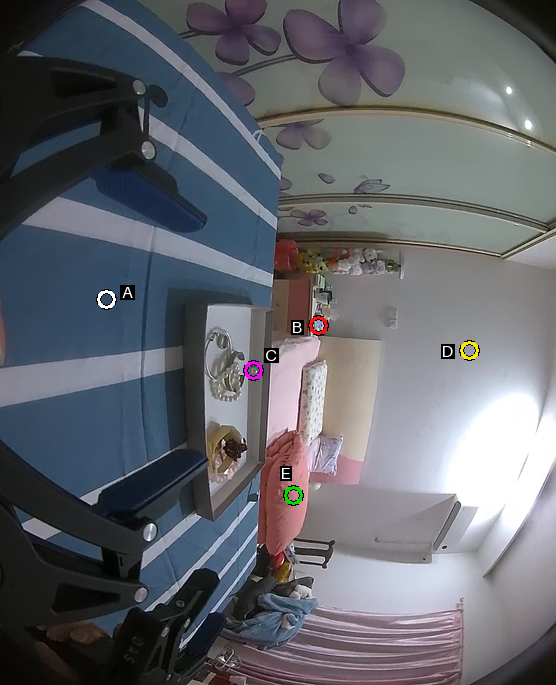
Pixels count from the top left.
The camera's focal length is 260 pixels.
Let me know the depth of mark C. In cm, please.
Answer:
~48 centimeters
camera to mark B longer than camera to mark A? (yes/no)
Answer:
yes
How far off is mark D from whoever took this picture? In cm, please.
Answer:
~190 centimeters
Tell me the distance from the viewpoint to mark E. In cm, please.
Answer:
~129 centimeters
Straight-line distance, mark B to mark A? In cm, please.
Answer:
~199 centimeters
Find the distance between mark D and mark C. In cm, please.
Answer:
~227 centimeters
